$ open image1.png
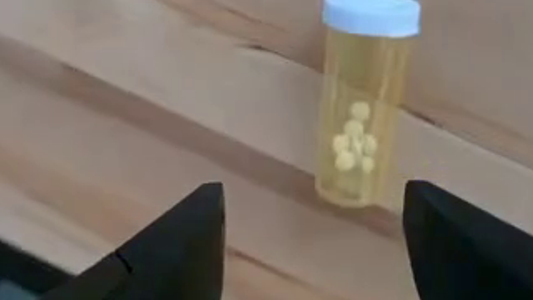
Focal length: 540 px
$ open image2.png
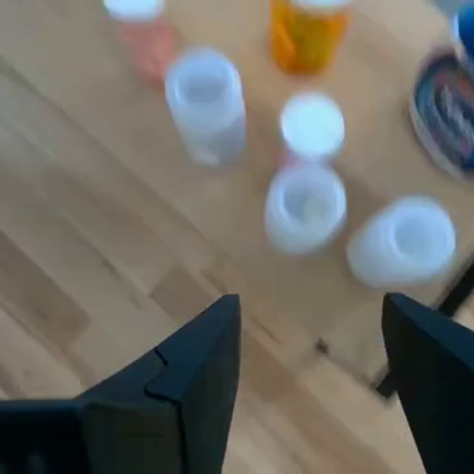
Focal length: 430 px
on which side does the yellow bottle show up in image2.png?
right

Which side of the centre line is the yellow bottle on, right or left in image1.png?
right

